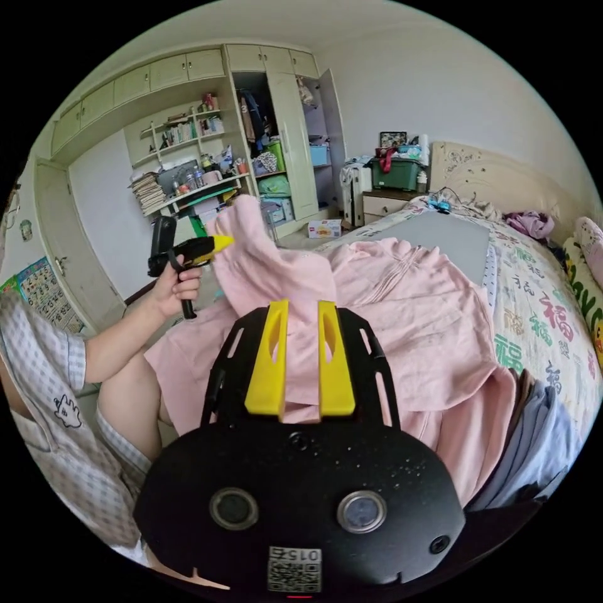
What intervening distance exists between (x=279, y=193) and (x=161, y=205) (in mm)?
2108

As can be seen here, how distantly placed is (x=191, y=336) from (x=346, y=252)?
78.7 centimetres

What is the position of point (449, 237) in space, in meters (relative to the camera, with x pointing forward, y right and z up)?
(0.903, 1.041, 0.482)

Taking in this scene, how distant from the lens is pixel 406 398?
12.72 inches

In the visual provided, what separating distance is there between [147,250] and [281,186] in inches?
116.11

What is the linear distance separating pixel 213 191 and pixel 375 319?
3.23m

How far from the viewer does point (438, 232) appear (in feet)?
3.19

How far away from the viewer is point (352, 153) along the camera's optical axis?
2.63m

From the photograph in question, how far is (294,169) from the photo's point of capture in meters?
2.79

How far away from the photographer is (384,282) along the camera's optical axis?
64.0 cm

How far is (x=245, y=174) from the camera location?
2.41 meters

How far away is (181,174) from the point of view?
6.793 feet

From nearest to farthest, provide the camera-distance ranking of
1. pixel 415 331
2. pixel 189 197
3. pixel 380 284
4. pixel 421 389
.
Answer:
1. pixel 421 389
2. pixel 415 331
3. pixel 380 284
4. pixel 189 197

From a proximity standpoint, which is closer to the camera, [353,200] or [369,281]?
[369,281]

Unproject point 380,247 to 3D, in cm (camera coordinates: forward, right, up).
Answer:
(85.9, 43.8, 31.6)

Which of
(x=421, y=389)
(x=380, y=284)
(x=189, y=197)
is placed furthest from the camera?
(x=189, y=197)

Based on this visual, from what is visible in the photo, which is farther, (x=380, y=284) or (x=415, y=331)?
(x=380, y=284)

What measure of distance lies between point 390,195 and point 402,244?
197.3 cm

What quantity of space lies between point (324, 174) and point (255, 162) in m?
1.73

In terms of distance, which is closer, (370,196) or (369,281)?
(369,281)

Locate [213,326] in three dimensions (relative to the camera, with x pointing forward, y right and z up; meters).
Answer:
(0.546, -0.290, -0.068)

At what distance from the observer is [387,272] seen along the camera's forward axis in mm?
692

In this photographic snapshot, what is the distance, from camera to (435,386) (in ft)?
1.05
